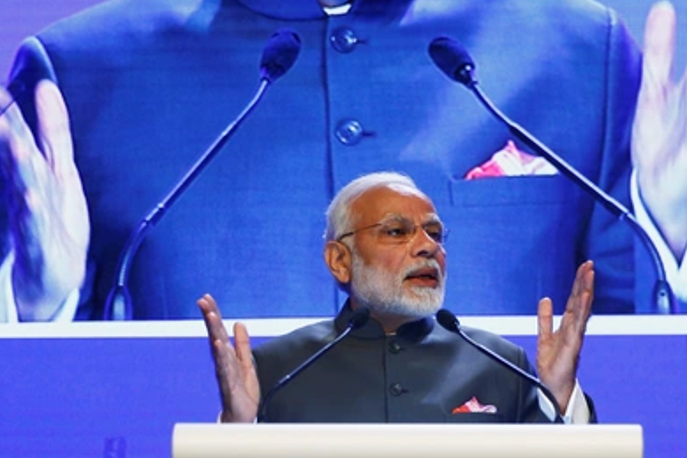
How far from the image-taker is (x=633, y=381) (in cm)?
384

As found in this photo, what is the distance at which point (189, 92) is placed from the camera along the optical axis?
13.3ft

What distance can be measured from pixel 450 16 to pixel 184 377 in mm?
1133

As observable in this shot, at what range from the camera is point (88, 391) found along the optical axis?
13.0 feet

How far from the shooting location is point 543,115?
397cm

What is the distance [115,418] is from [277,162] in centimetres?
75

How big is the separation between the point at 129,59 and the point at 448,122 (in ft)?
2.75

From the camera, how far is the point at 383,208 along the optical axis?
2.84 metres

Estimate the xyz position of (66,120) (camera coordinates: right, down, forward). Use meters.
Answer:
(-0.71, -0.28, 4.07)

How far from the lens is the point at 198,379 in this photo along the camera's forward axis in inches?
155

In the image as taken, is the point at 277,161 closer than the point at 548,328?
No

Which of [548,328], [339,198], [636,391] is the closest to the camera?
[548,328]

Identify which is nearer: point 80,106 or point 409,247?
point 409,247

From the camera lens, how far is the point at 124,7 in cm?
411

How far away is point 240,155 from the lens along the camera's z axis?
3.99 meters

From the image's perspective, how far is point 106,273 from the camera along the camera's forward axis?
398 centimetres

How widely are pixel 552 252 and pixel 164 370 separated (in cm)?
100

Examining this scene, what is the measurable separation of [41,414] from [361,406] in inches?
57.8

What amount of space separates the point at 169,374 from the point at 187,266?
27cm

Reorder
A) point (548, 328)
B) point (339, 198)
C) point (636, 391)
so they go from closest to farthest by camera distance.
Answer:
point (548, 328) → point (339, 198) → point (636, 391)

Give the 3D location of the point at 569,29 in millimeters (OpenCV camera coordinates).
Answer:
(576, -508, 4018)

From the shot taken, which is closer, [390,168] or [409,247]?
[409,247]

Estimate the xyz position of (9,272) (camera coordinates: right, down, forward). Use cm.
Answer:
(-83, 11, 400)
